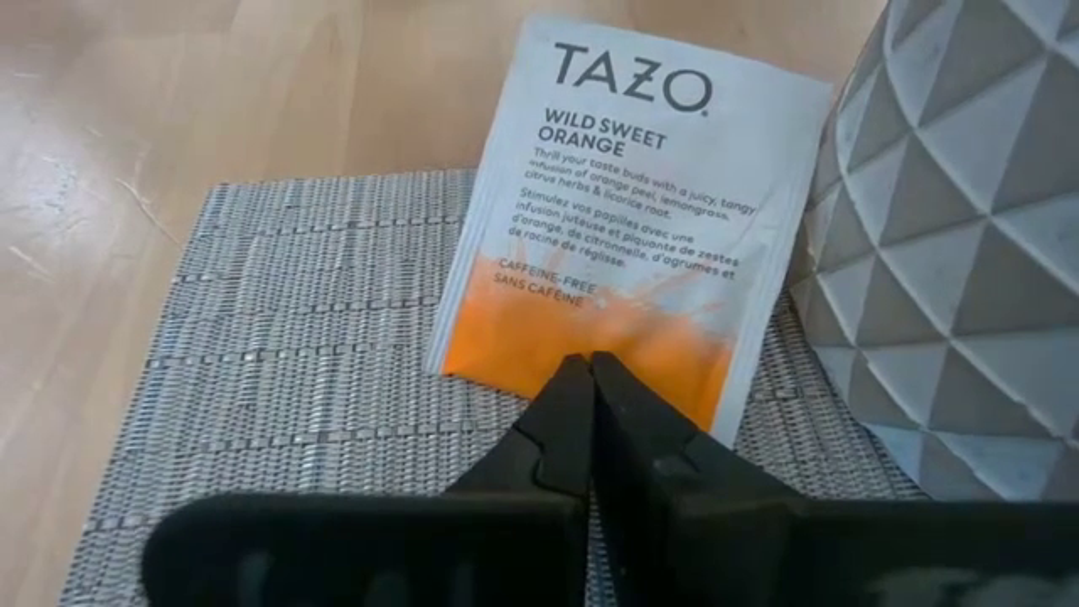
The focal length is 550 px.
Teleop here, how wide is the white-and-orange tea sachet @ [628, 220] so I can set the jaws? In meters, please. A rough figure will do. 0.06 m.
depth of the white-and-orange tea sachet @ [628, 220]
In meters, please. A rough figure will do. 0.10 m.
